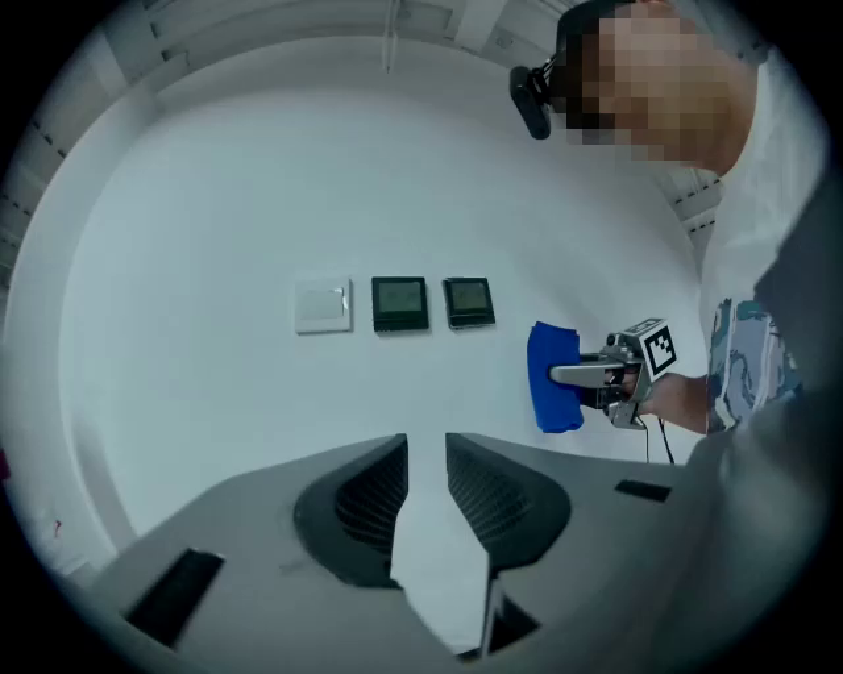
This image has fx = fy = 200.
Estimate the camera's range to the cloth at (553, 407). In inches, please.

9.3 in.

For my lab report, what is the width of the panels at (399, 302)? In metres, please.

0.088 m.

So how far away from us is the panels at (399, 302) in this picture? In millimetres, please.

315 mm.

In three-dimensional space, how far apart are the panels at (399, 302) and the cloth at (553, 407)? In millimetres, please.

277 mm.

